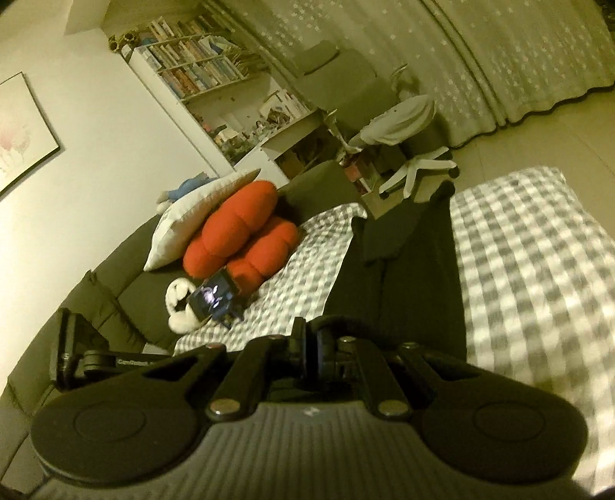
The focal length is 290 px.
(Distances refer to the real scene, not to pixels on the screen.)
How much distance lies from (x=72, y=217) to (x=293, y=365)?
1.378 metres

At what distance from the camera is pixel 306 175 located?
0.932 meters

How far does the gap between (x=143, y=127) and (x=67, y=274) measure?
0.885m

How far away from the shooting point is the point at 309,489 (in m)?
0.034

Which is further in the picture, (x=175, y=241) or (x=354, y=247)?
(x=175, y=241)

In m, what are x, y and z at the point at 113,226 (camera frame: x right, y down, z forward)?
(-0.909, -0.130, 1.096)

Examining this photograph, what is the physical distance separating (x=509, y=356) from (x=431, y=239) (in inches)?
9.14

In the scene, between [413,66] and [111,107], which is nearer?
[111,107]

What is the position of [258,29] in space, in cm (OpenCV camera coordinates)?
(-38.8, -173.7, 166.8)

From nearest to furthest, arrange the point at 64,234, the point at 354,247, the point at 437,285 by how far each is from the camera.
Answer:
the point at 437,285
the point at 354,247
the point at 64,234

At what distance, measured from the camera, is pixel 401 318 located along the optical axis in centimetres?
32.5

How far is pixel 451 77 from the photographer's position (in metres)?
1.386

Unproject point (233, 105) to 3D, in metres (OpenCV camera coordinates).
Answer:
(-0.537, -1.060, 1.782)

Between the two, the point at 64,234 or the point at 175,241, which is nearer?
the point at 175,241

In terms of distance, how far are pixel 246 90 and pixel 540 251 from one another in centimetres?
219.0

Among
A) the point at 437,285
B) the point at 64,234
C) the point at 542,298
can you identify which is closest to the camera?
the point at 542,298

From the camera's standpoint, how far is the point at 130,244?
995mm

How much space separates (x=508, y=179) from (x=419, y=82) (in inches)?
60.23

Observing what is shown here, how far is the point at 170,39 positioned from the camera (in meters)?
1.363

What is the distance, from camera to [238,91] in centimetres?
183.5

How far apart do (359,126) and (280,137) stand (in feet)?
1.647

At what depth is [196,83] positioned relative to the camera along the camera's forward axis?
1.459m

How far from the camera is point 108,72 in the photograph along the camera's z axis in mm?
1119
